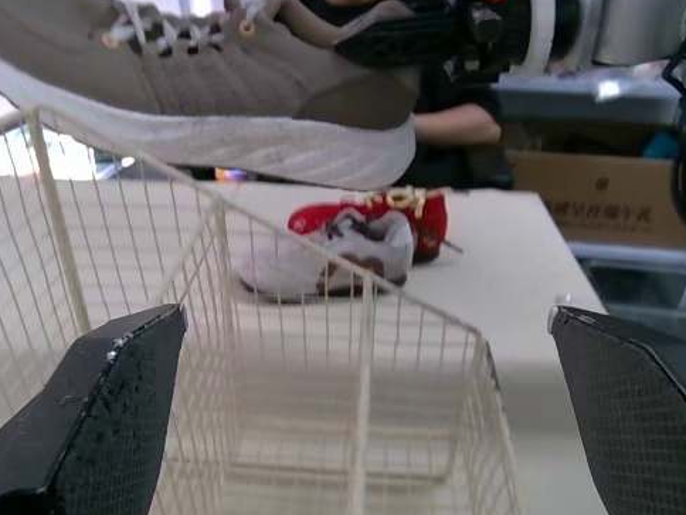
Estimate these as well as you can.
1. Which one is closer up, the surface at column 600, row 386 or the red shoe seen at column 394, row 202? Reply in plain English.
Of the surface at column 600, row 386 and the red shoe seen at column 394, row 202, the shallower in depth is the surface at column 600, row 386.
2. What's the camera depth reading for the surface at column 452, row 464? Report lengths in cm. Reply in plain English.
The surface at column 452, row 464 appears at a camera distance of 36.1 centimetres.
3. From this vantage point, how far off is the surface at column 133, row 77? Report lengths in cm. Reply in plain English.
The surface at column 133, row 77 lies at roughly 29.4 centimetres from the camera.
